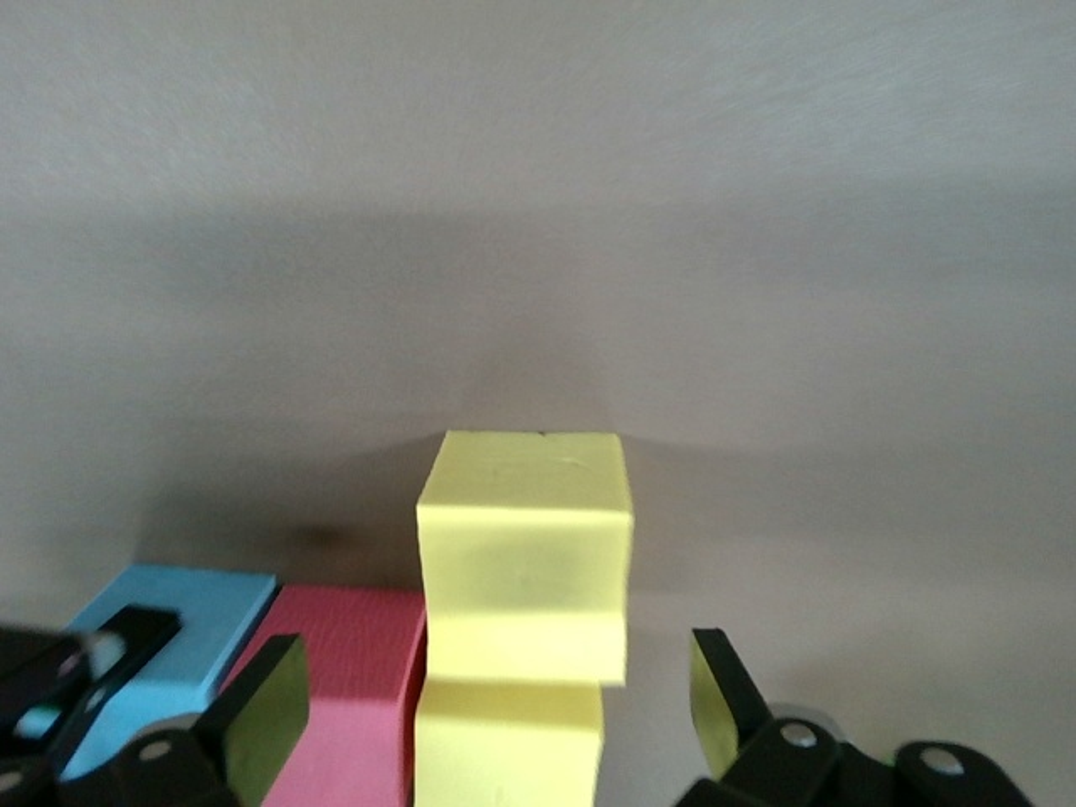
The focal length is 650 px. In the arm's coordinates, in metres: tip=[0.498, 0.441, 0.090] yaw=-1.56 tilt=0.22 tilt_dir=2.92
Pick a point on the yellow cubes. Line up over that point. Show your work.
Yellow cubes: at (527, 553)
Going straight down, the gripper lands at: (508, 585)
Gap right in the image ≈ 0.006 m
Gap up in the image ≈ 0.010 m
Image right, in the arm's axes = (cos(yaw), sin(yaw)) = (cos(-1.56), sin(-1.56)) = (0.011, -1.000)
Image up, in the arm's axes = (-sin(yaw), cos(yaw)) = (1.000, 0.011)
Move = gap right × image right + gap up × image up = 0.006 × (0.011, -1.000) + 0.010 × (1.000, 0.011) = (0.010, -0.006) m
New position = tip + move = (0.498, 0.441) + (0.010, -0.006) = (0.508, 0.435) m
Length of the move = √(0.010² + (-0.006)²) = 0.012 m
Already lined up (within 0.02 m)? 0.012 < 0.02, so yes
